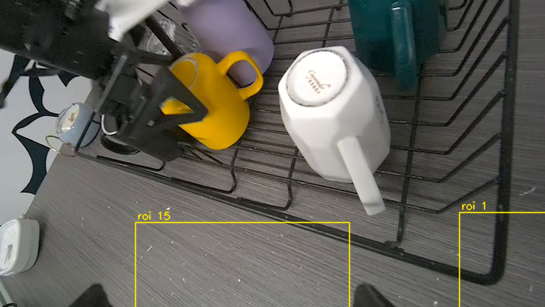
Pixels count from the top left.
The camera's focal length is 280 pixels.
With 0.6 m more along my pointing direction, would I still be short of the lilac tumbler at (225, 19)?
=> nope
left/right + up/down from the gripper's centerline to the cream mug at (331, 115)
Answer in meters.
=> Move 0.073 m right and 0.009 m up to align with the cream mug at (331, 115).
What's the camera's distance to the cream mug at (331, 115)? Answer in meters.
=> 0.200 m or so.
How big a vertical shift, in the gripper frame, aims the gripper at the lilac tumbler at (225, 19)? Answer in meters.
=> Shift 0.052 m up to line up.
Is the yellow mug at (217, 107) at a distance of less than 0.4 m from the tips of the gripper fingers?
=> yep
